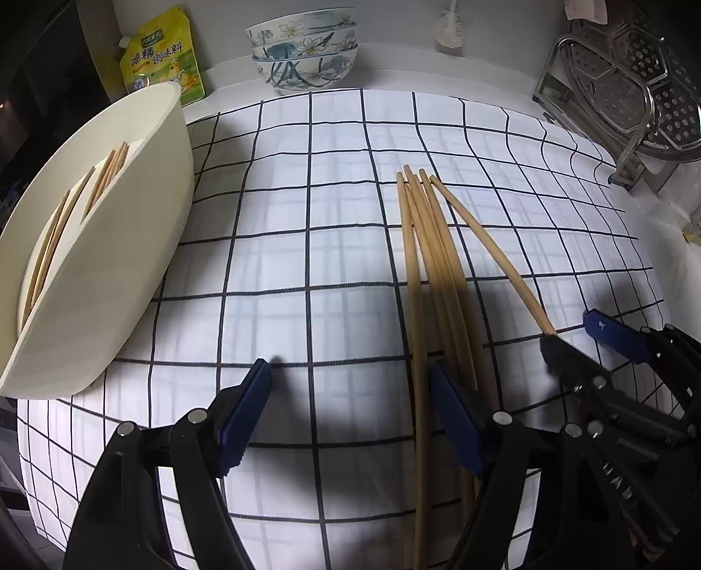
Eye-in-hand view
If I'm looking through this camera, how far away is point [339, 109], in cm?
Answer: 19.9 cm
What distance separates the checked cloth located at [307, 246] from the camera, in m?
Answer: 0.151 m
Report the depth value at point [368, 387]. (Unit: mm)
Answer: 120 mm
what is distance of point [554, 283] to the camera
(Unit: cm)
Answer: 14.3 cm
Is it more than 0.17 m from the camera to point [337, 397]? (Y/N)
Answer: N
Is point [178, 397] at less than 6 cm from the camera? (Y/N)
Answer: N
